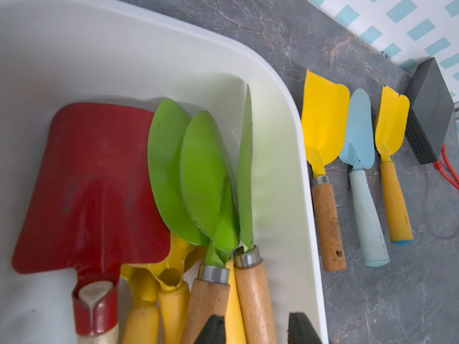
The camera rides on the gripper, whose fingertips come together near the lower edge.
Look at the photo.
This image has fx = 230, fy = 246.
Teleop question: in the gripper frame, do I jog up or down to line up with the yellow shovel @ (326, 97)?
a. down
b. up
b. up
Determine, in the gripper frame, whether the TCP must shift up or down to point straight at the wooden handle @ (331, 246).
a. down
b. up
a. down
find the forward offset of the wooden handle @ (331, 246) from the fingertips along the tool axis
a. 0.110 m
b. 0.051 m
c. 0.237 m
a. 0.110 m
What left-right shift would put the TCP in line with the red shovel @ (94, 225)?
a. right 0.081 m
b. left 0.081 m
b. left 0.081 m
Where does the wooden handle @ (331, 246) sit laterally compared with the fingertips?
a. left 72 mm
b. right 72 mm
b. right 72 mm
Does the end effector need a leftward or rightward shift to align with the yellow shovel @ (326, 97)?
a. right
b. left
a. right
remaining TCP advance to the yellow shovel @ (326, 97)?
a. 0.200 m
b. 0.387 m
a. 0.200 m
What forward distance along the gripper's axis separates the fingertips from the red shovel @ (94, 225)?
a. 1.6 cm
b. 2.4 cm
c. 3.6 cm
c. 3.6 cm
